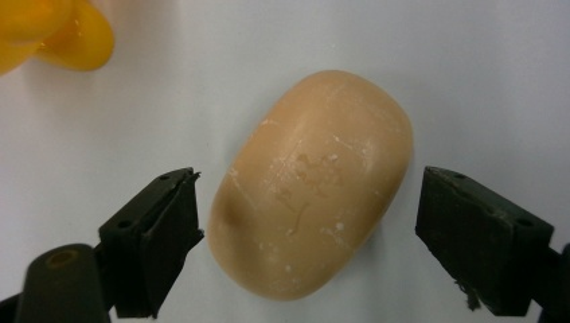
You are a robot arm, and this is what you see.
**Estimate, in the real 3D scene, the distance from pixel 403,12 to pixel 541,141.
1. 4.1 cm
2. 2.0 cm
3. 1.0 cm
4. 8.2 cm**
4. 8.2 cm

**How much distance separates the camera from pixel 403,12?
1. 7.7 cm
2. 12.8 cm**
2. 12.8 cm

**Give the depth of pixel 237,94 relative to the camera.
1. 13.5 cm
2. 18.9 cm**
1. 13.5 cm

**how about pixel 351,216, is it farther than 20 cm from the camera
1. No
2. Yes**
1. No

